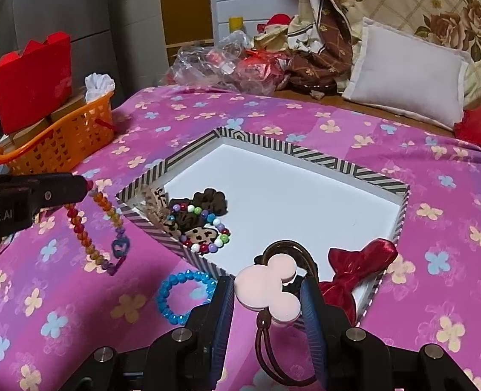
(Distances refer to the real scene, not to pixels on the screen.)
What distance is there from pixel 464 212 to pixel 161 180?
475 millimetres

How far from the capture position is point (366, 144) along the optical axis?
0.45 m

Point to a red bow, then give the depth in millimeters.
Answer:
[358, 263], 228 millimeters

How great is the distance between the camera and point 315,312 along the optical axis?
0.08 m

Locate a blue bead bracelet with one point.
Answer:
[183, 295]

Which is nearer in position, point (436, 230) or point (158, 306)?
point (158, 306)

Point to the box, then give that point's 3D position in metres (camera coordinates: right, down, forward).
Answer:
(311, 158), at (0.104, -0.055, 0.375)

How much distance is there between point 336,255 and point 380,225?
3.34 inches

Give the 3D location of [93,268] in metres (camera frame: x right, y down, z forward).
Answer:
(-0.186, 0.086, 0.285)

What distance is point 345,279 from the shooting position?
21.7 cm

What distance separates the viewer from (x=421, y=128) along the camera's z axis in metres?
0.62

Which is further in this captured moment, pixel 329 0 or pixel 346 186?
pixel 329 0

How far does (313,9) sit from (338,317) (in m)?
0.97

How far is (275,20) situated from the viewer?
0.92 m

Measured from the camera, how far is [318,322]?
0.08m

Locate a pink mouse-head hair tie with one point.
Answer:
(269, 291)

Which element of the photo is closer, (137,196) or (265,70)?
(137,196)

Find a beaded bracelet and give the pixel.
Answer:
(209, 231)

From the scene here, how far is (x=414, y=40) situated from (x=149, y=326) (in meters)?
1.07

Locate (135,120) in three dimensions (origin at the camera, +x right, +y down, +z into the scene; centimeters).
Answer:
(-28.3, -20.4, 64.5)

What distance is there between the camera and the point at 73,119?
0.47 meters

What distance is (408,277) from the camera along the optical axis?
0.23 m
